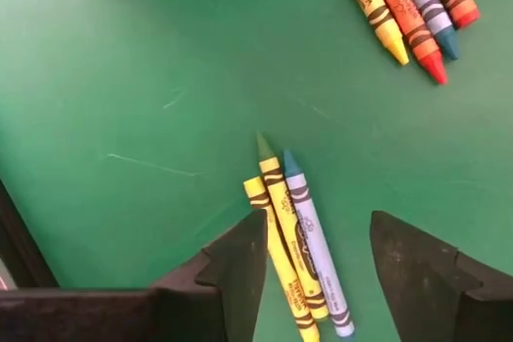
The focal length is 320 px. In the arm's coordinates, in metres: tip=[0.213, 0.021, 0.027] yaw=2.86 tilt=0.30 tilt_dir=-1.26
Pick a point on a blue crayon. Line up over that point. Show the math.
Blue crayon: pixel (295, 179)
Where the gripper would land: (327, 201)
Gap right in the image: about -0.014 m
Gap up in the image: about 0.012 m
Image right, in the arm's axes = (cos(yaw), sin(yaw)) = (cos(2.86), sin(2.86)) = (-0.961, 0.278)
Image up, in the arm's axes = (-sin(yaw), cos(yaw)) = (-0.278, -0.961)
Move = gap right * image right + gap up * image up = -0.014 * (-0.961, 0.278) + 0.012 * (-0.278, -0.961) = (0.010, -0.015) m
New position = tip + move = (0.213, 0.021) + (0.010, -0.015) = (0.223, 0.006) m
Distance to move = sqrt(0.010^2 + (-0.015)^2) = 0.018 m
Lined up before moving (within 0.02 m)? 0.018 < 0.02, so yes
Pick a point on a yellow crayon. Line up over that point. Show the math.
Yellow crayon: pixel (254, 186)
Where the gripper would land: (327, 201)
Gap right in the image: about -0.033 m
Gap up in the image: about 0.008 m
Image right, in the arm's axes = (cos(yaw), sin(yaw)) = (cos(2.86), sin(2.86)) = (-0.961, 0.278)
Image up, in the arm's axes = (-sin(yaw), cos(yaw)) = (-0.278, -0.961)
Move = gap right * image right + gap up * image up = -0.033 * (-0.961, 0.278) + 0.008 * (-0.278, -0.961) = (0.029, -0.017) m
New position = tip + move = (0.213, 0.021) + (0.029, -0.017) = (0.242, 0.004) m
Distance to move = sqrt(0.029^2 + (-0.017)^2) = 0.034 m
Lined up before moving (within 0.02 m)? 0.034 >= 0.02, so no
